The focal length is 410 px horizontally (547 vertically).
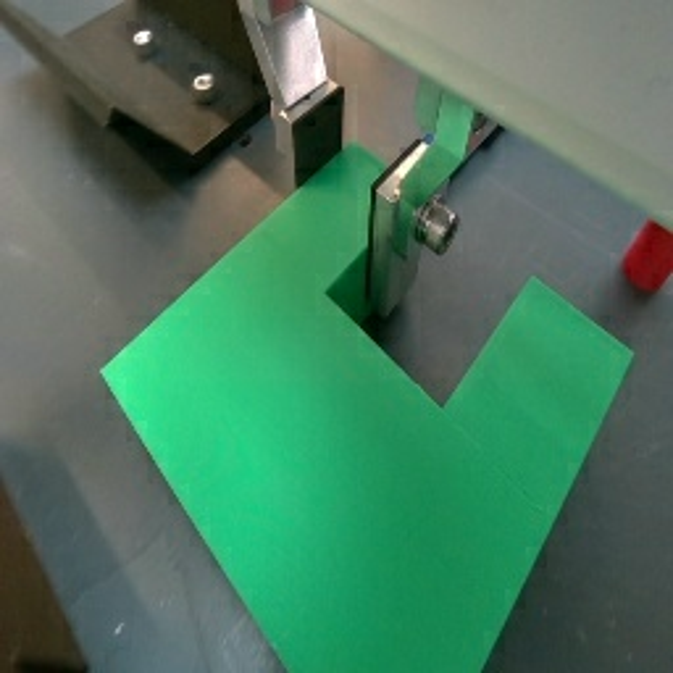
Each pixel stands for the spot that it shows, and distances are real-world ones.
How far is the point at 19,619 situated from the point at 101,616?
0.023 meters

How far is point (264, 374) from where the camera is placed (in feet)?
0.350

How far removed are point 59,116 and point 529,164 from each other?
0.230 metres

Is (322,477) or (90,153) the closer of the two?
(322,477)

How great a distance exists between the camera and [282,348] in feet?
0.360

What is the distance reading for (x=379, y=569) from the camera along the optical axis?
0.282 feet

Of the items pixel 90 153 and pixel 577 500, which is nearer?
pixel 577 500

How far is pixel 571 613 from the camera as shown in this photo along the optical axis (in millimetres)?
108

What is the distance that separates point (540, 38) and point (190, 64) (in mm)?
199

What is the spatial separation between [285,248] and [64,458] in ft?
0.281

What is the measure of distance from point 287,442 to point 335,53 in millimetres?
188

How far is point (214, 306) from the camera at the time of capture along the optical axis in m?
0.117

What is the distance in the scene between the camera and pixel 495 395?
0.338ft

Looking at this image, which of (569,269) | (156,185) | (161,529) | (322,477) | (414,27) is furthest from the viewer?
(156,185)

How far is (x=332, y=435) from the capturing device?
9.8 centimetres

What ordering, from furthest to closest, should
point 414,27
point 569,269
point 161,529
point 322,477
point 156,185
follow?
1. point 156,185
2. point 569,269
3. point 161,529
4. point 322,477
5. point 414,27

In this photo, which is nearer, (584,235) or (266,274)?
(266,274)

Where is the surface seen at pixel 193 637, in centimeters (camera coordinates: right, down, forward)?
(-3.6, 5.9, 10.7)

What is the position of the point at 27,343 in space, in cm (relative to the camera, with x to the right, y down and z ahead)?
(-10.9, 0.2, 14.7)

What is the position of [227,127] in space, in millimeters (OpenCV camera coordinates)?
(-47, -72, 188)

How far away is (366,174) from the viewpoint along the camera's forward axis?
0.454 ft

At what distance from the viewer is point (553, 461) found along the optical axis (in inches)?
3.76

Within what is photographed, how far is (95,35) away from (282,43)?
0.168 meters
